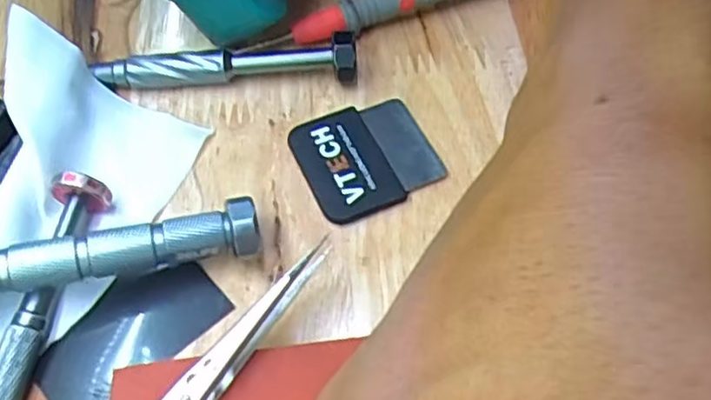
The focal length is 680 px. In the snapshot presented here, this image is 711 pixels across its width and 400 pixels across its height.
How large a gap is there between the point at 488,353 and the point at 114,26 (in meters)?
0.215

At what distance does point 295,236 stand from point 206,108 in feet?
0.201

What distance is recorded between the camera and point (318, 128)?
0.717ft

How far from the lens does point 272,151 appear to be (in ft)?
0.723

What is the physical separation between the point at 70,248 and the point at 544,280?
131 millimetres

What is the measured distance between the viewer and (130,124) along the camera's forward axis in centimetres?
22.7

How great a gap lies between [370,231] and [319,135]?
3.8cm

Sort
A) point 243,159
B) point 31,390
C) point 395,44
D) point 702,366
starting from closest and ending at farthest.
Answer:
1. point 702,366
2. point 31,390
3. point 243,159
4. point 395,44

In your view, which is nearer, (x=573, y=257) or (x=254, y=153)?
(x=573, y=257)

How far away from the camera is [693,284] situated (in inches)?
3.45

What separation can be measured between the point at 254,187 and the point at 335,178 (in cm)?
2.6

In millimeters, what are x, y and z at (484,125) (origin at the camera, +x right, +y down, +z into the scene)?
(43, -25, 224)

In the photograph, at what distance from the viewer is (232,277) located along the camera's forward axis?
0.195 m

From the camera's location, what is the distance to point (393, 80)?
9.30 inches

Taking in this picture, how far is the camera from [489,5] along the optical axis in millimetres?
254

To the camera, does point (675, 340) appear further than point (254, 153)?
No

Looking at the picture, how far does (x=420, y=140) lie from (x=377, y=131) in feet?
0.047

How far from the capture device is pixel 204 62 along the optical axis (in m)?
0.225

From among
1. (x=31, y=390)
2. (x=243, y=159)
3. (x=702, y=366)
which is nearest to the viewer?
(x=702, y=366)

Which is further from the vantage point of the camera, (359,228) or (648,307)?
(359,228)

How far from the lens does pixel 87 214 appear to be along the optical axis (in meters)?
0.207

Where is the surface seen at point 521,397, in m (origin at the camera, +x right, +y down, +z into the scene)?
(0.021, 0.025, 0.085)

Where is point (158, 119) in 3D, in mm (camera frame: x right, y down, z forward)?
(-66, -27, 228)
